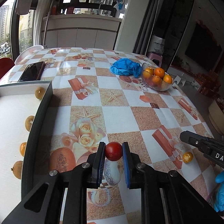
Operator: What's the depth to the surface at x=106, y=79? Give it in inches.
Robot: 12.1in
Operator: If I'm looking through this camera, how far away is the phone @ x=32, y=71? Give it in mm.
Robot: 265mm
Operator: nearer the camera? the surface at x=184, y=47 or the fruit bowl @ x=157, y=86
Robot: the fruit bowl @ x=157, y=86
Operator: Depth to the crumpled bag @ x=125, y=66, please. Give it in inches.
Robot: 13.5in
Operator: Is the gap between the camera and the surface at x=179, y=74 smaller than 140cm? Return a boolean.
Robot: false
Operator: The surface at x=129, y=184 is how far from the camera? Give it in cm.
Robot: 6.1cm
